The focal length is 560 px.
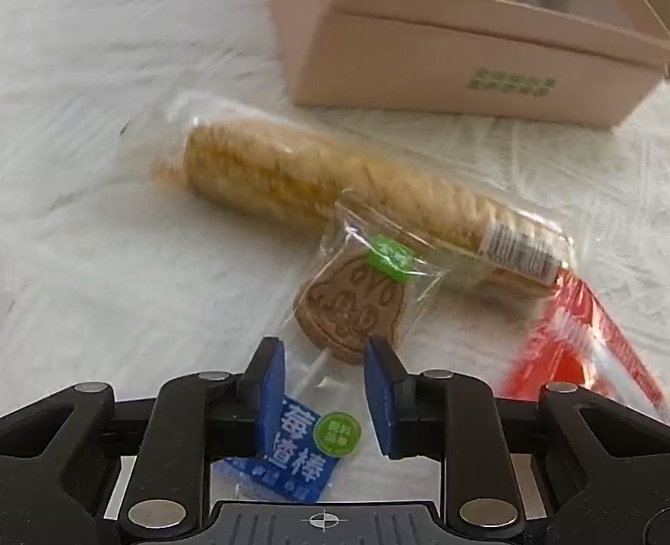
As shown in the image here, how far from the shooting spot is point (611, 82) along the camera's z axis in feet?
0.872

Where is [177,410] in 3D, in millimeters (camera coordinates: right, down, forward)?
(-26, 23, 88)

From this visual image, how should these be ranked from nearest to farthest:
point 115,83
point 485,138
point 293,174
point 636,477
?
point 636,477
point 293,174
point 115,83
point 485,138

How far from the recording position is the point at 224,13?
0.253 meters

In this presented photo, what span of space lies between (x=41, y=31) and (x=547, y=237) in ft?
0.780

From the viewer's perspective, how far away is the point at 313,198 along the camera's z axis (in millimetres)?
191

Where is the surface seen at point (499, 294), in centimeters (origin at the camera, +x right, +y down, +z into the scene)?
(6.4, 0.9, 21.4)

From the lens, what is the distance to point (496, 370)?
8.36 inches

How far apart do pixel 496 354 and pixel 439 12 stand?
0.138 meters

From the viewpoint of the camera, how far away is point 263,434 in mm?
99

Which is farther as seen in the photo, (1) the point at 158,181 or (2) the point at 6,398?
(1) the point at 158,181

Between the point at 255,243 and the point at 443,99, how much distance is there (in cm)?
11.8

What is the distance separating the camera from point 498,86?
25.5 cm

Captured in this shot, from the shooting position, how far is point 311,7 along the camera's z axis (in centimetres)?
20.9

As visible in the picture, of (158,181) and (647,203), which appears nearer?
(158,181)

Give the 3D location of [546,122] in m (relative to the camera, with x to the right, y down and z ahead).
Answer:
(0.118, -0.081, 0.289)

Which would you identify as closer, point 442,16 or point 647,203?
point 442,16

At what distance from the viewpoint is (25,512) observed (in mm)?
58

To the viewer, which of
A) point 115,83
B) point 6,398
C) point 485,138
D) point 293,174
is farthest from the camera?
point 485,138

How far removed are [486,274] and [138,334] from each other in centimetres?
12.5

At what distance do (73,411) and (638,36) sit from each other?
0.290 meters

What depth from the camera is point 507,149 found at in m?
0.269
